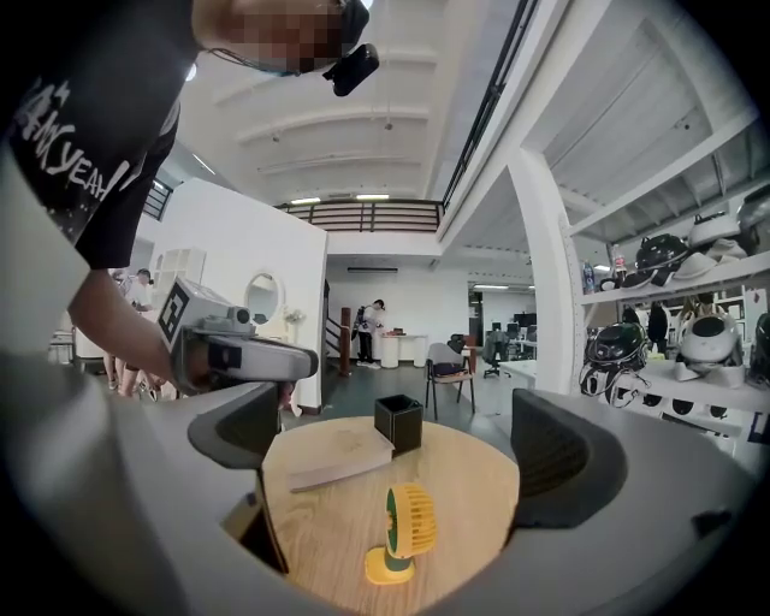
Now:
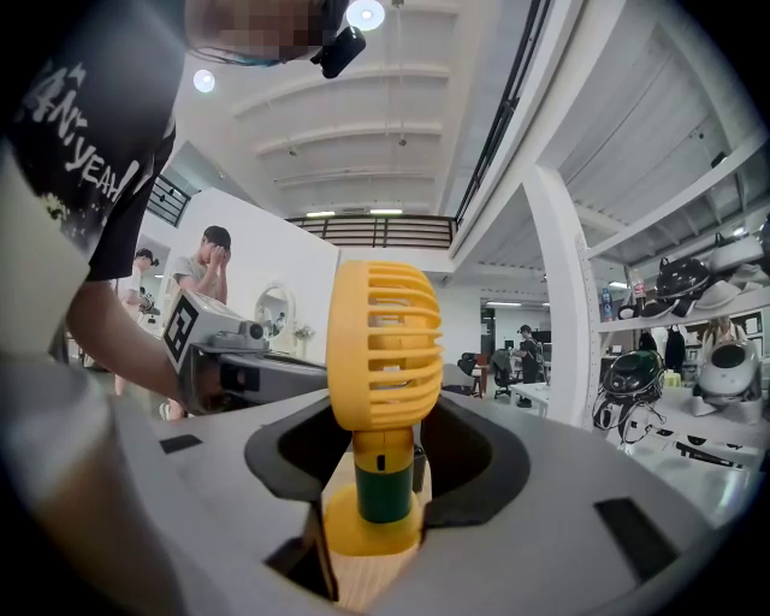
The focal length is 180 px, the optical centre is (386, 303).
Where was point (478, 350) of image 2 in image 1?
[466, 332]
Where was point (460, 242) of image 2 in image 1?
[447, 225]
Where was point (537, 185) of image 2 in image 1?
[521, 168]
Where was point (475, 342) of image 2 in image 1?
[464, 324]
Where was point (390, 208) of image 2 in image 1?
[377, 193]
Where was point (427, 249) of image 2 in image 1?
[415, 233]
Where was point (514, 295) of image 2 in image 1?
[501, 278]
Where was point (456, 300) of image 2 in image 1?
[444, 283]
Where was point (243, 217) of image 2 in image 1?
[227, 206]
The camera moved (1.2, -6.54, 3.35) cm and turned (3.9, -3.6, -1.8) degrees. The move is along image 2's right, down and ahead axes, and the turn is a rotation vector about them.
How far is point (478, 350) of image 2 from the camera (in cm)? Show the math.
Same point in image 1: (466, 332)
Lens distortion: small
With the camera's turn undone = (466, 332) rotated by (-3.9, 3.6, 1.8) degrees = (480, 349)
Disparity in x = 480 - 478 = 2 px, too small to triangulate
Depth by eye ≈ 426.5 cm
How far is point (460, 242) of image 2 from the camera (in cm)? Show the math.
Same point in image 1: (447, 225)
Lens distortion: small
With the camera's turn undone = (447, 225) rotated by (-3.9, 3.6, 1.8) degrees = (460, 240)
Disparity in y = 240 - 242 = -2 px, too small to triangulate
Depth by eye ≈ 288.1 cm
